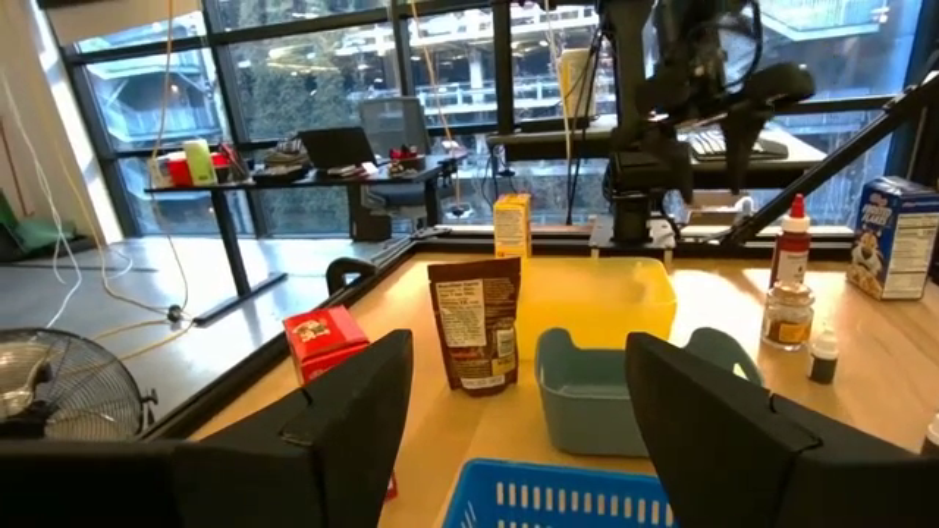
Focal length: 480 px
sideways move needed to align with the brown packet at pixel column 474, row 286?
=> 1.1 cm left.
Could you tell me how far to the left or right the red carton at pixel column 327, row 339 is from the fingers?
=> 10.0 cm left.
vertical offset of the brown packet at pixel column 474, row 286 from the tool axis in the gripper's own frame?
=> 9.6 cm down.
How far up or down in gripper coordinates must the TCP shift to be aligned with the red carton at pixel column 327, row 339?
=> 8.4 cm down.
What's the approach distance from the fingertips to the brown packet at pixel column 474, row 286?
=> About 27.7 cm.
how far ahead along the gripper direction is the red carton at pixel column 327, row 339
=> About 16.0 cm.
